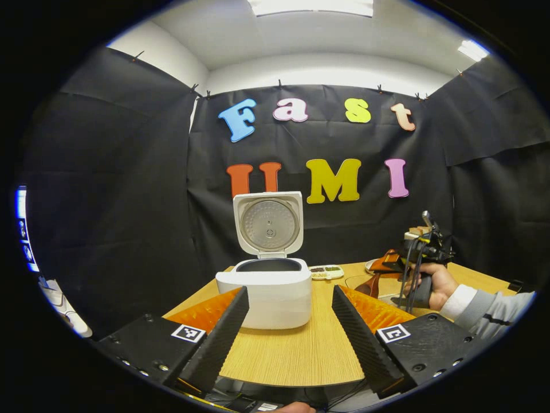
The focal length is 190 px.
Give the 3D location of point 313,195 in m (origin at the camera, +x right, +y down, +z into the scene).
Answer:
(0.210, -0.067, 0.995)

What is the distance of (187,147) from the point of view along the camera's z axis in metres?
1.037

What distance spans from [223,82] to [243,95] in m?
0.406

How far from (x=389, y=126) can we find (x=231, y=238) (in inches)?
49.46

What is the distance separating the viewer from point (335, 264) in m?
0.994

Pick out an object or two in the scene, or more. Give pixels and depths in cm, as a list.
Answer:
- white rice cooker (270, 289): 32.6 cm

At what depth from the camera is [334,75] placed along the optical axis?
3.252 feet

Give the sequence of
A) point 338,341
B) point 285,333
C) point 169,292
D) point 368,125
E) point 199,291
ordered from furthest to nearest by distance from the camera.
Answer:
1. point 368,125
2. point 169,292
3. point 199,291
4. point 285,333
5. point 338,341

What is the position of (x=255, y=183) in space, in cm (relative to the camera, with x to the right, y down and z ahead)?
(-10.9, -14.3, 101.3)

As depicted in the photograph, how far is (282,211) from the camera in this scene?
58.5cm

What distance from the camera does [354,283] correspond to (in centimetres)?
58.0

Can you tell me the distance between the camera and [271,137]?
1.002 meters

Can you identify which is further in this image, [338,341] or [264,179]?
[264,179]

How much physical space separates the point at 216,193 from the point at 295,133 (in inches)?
23.68

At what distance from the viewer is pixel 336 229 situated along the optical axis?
3.243 ft

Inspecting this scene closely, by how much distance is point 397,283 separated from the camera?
484 millimetres

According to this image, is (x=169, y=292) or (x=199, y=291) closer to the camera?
(x=199, y=291)

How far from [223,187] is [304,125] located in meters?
0.621
